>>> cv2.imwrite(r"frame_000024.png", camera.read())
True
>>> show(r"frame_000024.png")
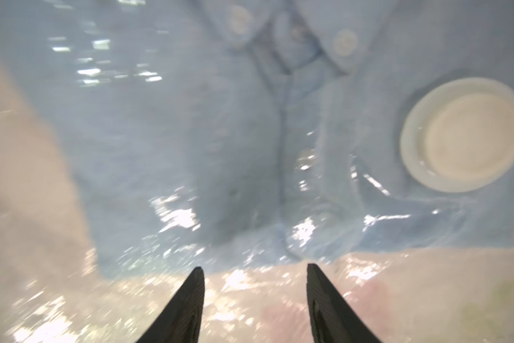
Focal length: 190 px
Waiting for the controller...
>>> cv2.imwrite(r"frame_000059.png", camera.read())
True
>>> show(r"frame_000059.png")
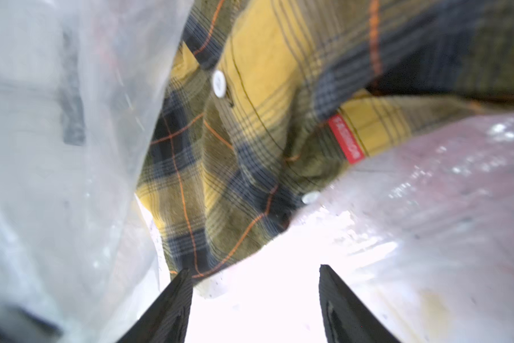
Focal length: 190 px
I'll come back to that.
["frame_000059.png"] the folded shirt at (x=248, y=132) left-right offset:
left by 0.3 cm
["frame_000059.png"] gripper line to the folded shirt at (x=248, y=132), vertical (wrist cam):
up by 5.9 cm
